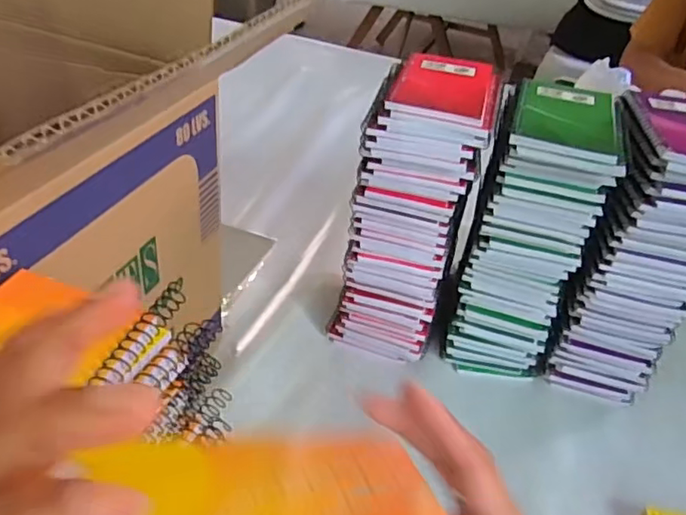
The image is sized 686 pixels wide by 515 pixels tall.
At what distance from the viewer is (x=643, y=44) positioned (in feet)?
4.430

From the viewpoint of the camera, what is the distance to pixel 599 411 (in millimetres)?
608

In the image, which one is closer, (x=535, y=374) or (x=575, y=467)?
(x=575, y=467)

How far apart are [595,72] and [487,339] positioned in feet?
2.397

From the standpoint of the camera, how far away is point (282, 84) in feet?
3.988

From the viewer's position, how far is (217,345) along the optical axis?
626 mm

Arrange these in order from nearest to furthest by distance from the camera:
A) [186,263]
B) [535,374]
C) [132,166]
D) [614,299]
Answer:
[132,166], [186,263], [614,299], [535,374]

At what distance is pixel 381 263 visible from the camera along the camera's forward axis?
57.1cm

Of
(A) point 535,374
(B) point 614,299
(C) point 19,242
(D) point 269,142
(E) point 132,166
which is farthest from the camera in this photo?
(D) point 269,142

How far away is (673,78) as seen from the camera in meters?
1.231

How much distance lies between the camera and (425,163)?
0.505 meters

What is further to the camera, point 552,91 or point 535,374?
point 535,374

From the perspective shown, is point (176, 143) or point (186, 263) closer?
point (176, 143)

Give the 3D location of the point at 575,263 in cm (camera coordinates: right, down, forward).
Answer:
(20.6, 0.6, 52.5)

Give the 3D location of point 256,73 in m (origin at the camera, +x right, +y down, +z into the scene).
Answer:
(-0.181, -0.382, 1.233)

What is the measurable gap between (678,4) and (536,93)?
1031 mm

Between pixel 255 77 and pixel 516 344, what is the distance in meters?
0.852

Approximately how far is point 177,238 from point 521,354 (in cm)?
36.3

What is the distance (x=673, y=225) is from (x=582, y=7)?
1.966 m

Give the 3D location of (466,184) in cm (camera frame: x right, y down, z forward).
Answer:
(10.7, -6.4, 51.8)

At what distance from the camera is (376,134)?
0.498 meters

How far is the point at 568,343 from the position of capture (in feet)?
1.947

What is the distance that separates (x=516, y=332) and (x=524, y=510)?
6.42 inches
